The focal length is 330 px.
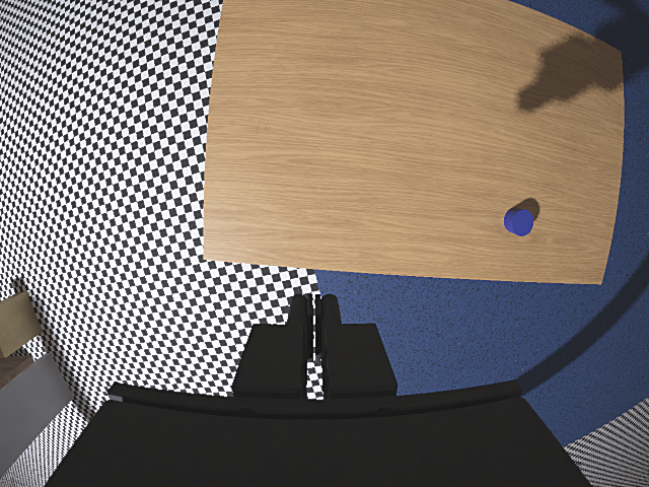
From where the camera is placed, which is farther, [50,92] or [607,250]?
[50,92]

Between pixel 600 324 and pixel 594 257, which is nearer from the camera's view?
pixel 594 257

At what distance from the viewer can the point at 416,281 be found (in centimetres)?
38.7

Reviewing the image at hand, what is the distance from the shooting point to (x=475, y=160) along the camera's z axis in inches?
13.92

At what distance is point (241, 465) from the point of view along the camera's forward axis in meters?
0.054

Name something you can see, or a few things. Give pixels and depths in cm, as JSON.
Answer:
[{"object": "cap", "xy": [518, 221], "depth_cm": 34.7}]

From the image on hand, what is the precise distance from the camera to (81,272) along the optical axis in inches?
43.81

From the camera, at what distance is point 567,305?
0.397 meters

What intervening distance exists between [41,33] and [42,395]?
5.457 ft

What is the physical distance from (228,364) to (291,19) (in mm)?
1180

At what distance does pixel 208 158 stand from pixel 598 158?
52.1 cm

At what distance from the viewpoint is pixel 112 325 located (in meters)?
1.164

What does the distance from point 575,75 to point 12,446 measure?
80.91 inches

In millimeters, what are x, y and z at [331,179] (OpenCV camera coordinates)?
(7, -71, 360)

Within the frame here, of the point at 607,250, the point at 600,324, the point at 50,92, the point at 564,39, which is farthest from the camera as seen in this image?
the point at 50,92

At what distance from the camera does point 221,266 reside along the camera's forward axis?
1.099m

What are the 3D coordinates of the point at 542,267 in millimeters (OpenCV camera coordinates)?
(294, 32, 383)

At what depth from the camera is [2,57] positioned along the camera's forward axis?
34.57 inches
